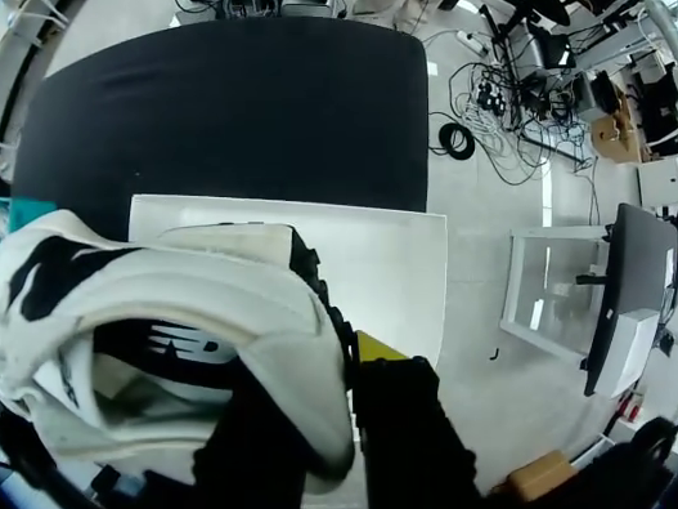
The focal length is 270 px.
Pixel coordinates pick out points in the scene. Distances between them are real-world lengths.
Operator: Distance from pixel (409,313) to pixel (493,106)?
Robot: 1447 millimetres
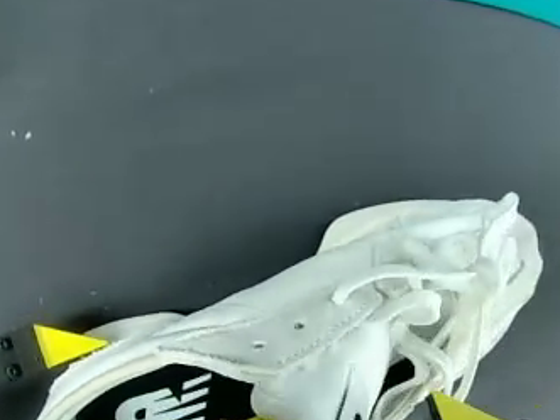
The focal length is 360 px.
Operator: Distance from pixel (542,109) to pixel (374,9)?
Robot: 162 millimetres
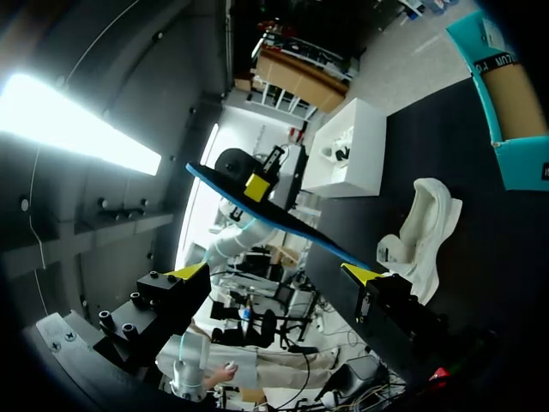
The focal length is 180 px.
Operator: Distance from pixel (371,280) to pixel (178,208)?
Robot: 5163 millimetres
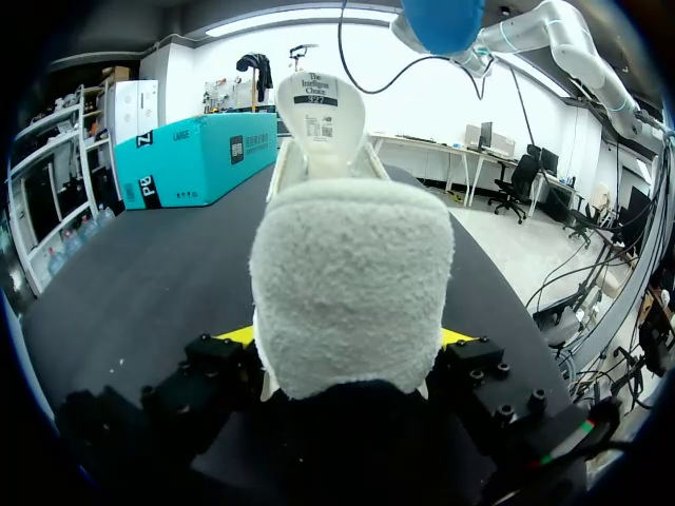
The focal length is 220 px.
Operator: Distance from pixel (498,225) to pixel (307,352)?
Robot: 2907 millimetres
